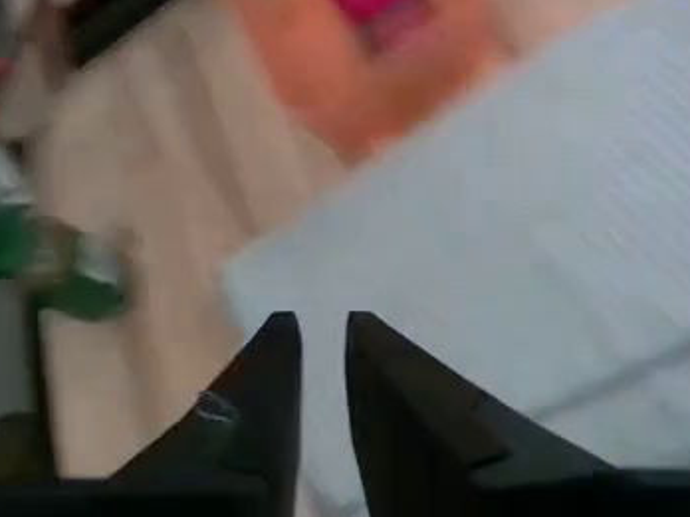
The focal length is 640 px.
Which is the more faraway one, point (169, 103) or point (403, 391)?
=> The more distant is point (169, 103).
How much is the distance from point (306, 516) to point (20, 434)?
=> Approximately 225 millimetres.
Point (276, 78) closer than 900 millimetres to the lens?
=> Yes.
I'd like the distance from the camera to point (20, 434).
=> 431 millimetres.
Quick one: depth of point (526, 155)?
=> The depth is 357 millimetres.
Now find how far point (276, 78) is from point (403, 391).
=> It comes to 413 millimetres.
If you measured from the camera, would point (306, 516) or point (92, 161) be closer?
=> Pretty sure it's point (306, 516).
